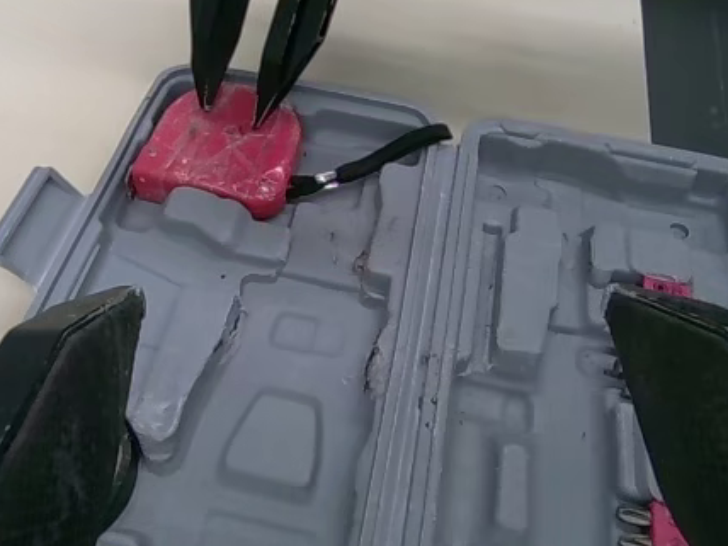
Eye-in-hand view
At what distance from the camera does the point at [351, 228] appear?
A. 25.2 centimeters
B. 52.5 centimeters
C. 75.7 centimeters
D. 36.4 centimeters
A
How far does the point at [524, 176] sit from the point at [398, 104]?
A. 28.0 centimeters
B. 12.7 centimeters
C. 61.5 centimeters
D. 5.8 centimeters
D
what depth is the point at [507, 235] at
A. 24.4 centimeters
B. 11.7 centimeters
A
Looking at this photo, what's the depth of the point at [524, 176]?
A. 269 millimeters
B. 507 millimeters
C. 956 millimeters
A
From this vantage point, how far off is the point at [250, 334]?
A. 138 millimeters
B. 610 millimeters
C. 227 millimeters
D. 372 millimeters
C
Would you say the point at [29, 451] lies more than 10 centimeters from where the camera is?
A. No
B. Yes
A
